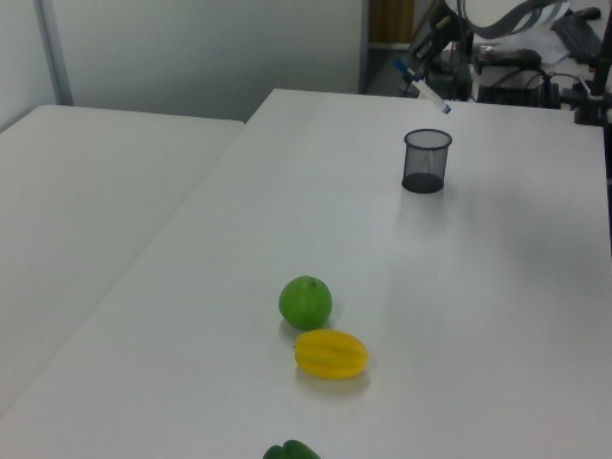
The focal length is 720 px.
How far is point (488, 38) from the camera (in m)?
1.076
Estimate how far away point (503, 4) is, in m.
1.017
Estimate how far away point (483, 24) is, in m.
1.050
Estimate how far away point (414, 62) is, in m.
1.276
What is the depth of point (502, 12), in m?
1.023
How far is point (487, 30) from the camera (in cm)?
105.5
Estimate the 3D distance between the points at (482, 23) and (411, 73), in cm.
28.5
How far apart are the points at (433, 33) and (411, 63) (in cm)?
7.4
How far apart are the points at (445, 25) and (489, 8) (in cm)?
19.0
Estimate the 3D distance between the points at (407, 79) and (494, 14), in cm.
31.9
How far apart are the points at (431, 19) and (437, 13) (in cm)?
1.7
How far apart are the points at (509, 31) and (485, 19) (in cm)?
4.0
